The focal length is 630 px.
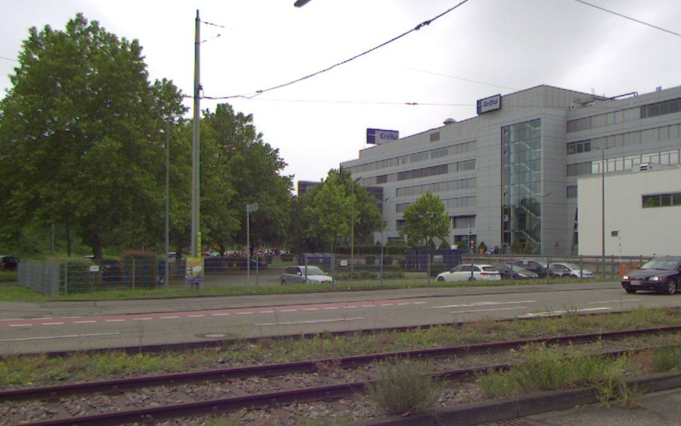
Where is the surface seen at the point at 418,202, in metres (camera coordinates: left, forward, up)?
(-9.63, 78.79, 1.18)

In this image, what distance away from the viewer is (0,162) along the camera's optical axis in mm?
36401

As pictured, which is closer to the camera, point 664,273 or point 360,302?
point 360,302

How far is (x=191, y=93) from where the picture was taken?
2379cm

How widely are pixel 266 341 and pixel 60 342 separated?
3.45 m

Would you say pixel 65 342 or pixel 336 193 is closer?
pixel 65 342

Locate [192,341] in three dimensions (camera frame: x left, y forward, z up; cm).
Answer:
(238, 1000, -199)

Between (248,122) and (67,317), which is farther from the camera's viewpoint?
(248,122)

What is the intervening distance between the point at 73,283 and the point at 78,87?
15798 mm

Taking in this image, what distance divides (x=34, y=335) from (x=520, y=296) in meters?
15.0

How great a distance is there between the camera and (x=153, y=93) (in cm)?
4413

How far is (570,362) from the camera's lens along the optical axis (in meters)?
6.79

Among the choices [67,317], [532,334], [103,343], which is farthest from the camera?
[67,317]

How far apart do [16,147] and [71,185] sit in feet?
11.8

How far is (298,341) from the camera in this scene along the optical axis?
10.1 m

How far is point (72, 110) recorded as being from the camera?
3495cm

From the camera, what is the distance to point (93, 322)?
13649 millimetres

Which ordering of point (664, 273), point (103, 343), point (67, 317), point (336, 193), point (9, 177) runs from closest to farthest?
point (103, 343)
point (67, 317)
point (664, 273)
point (9, 177)
point (336, 193)

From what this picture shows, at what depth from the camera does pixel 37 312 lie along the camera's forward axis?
17.1 meters

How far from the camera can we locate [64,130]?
38459mm

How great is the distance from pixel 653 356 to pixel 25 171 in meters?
39.7

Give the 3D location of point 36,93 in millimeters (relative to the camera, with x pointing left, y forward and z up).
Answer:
(17650, 36619, 6623)

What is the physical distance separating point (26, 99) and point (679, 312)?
34973mm
